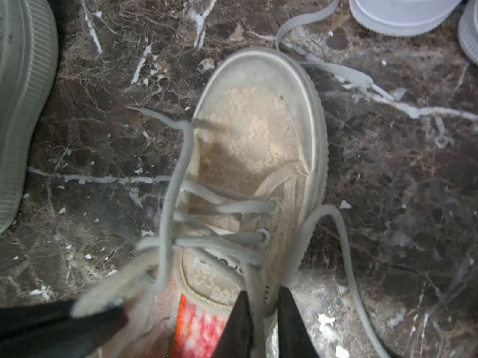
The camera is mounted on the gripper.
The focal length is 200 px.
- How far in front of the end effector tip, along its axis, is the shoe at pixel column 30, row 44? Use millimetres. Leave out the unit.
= 167
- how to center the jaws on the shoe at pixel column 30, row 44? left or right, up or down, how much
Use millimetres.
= 226 left / 114 up
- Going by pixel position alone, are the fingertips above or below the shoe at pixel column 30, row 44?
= below
